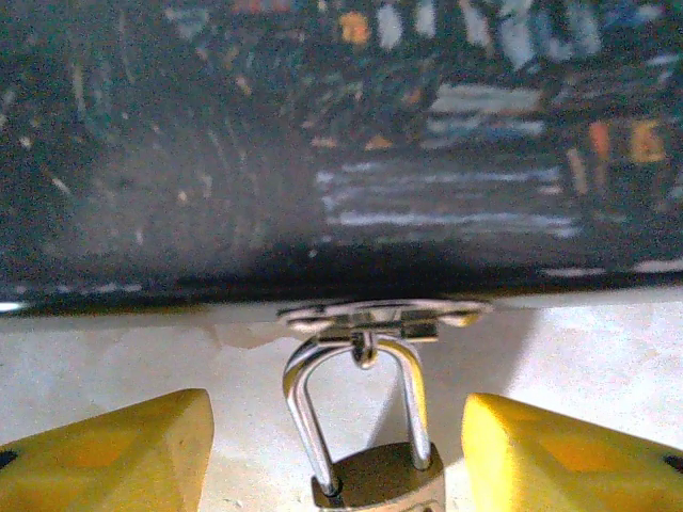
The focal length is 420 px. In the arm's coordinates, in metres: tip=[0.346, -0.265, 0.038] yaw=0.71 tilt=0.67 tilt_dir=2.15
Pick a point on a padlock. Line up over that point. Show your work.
Padlock: pixel (376, 474)
Spot straight below the gripper: (328, 399)
Gap right in the picture ≈ 0.009 m
Gap up in the picture ≈ -0.013 m
Picture right, in the arm's axes = (cos(yaw), sin(yaw)) = (cos(0.71), sin(0.71)) = (0.758, 0.652)
Picture up, in the arm's axes = (-sin(yaw), cos(yaw)) = (-0.652, 0.758)
Move = gap right × picture right + gap up × picture up = 0.009 × (0.758, 0.652) + (-0.013) × (-0.652, 0.758) = (0.015, -0.004) m
New position = tip + move = (0.346, -0.265) + (0.015, -0.004) = (0.361, -0.269) m
Length of the move = √(0.015² + (-0.004)²) = 0.016 m
Already lined up (within 0.02 m)? 0.016 < 0.02, so yes
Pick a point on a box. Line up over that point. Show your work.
Box: pixel (320, 139)
Spot straight below the gripper: (328, 399)
Gap right in the picture ≈ -0.009 m
Gap up in the picture ≈ 0.034 m
Picture right, in the arm's axes = (cos(yaw), sin(yaw)) = (cos(0.71), sin(0.71)) = (0.758, 0.652)
Picture up, in the arm's axes = (-sin(yaw), cos(yaw)) = (-0.652, 0.758)
Move = gap right × picture right + gap up × picture up = -0.009 × (0.758, 0.652) + 0.034 × (-0.652, 0.758) = (-0.029, 0.020) m
New position = tip + move = (0.346, -0.265) + (-0.029, 0.020) = (0.317, -0.245) m
Length of the move = √((-0.029)² + 0.020²) = 0.035 m
Already lined up (within 0.02 m)? 0.035 ≥ 0.02, so no
